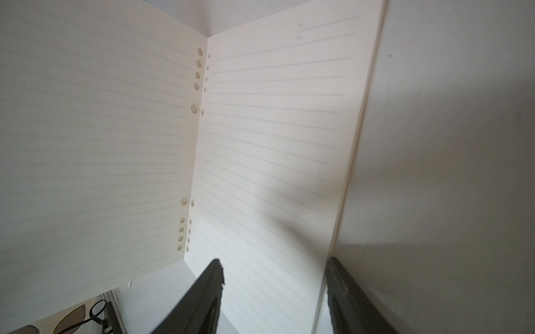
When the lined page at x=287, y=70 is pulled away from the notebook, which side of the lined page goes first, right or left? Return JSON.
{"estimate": "right"}

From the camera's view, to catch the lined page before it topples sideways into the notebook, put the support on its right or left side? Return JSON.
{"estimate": "left"}

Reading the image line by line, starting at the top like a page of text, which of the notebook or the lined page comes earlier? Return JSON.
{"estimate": "the lined page"}

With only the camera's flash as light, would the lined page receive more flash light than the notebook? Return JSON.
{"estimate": "yes"}

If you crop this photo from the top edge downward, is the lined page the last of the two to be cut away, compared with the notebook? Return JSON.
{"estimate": "no"}

